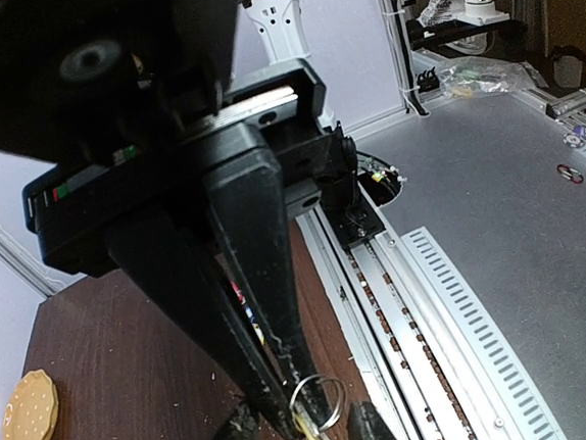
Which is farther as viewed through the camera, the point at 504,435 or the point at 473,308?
the point at 473,308

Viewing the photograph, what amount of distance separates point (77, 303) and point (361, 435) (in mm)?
772

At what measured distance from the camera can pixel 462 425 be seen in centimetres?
27.0

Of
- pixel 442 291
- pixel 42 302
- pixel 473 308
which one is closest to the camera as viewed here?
pixel 473 308

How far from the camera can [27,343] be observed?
0.61 meters

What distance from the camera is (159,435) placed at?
0.37 metres

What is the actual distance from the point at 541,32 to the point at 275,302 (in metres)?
3.10

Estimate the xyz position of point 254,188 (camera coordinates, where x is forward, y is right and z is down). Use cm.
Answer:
(8.3, -0.9, -0.8)

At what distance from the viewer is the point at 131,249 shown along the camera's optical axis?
0.262 feet

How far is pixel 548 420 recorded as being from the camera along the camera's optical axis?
231 mm

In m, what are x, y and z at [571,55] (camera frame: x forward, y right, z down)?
(1.615, 1.860, -1.150)

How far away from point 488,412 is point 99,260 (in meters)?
0.35

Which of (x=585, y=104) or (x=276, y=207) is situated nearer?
(x=276, y=207)

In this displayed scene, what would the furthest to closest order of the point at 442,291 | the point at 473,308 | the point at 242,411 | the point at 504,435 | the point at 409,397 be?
the point at 442,291
the point at 473,308
the point at 409,397
the point at 504,435
the point at 242,411

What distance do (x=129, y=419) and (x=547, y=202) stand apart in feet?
2.25

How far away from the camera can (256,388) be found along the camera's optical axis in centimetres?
8.3

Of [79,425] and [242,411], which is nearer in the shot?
[242,411]

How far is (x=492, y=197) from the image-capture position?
451 millimetres

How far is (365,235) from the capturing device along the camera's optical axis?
485 mm

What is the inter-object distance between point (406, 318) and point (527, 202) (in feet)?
0.83

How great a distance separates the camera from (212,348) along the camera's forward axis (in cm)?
8.2

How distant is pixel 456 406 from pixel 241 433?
0.31m

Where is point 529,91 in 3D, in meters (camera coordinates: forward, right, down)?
(0.597, 0.514, -0.291)
